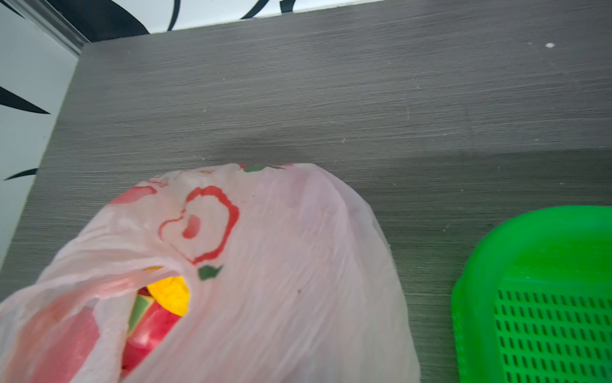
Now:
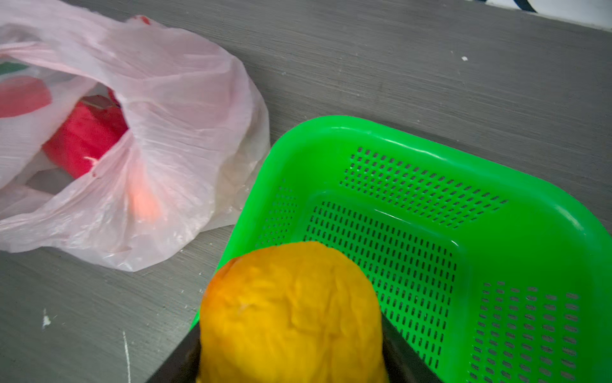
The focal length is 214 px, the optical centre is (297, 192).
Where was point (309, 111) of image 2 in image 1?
[395, 175]
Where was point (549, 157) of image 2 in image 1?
out of view
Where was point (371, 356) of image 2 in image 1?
moved
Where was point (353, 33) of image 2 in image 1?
[401, 66]
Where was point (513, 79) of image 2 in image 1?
out of view
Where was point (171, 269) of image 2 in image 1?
out of view
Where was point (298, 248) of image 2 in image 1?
moved
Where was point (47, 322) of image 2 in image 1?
out of view
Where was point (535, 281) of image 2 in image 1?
out of view
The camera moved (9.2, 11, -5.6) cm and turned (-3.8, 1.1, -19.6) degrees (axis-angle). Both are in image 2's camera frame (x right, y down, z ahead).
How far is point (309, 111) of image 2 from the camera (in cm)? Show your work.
In image 1: (395, 175)
Lens distortion: small
Without the rotation = (395, 175) rotated by (3.8, -1.1, 19.6) degrees = (393, 194)
Disparity in x = 393 - 309 = 84 px
Pixels from centre = 393 - 297 = 96 px
Depth = (focal length · move right - pixels from centre · move ahead) / disparity = (214 · 9.2 - 96 · (-5.6)) / 84 = (1968.8 - (-537.6)) / 84 = 2506.4 / 84 = 29.8 cm
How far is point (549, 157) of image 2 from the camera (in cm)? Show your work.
In image 1: out of view, so can't triangulate
Depth by eye ≈ 26.2 cm
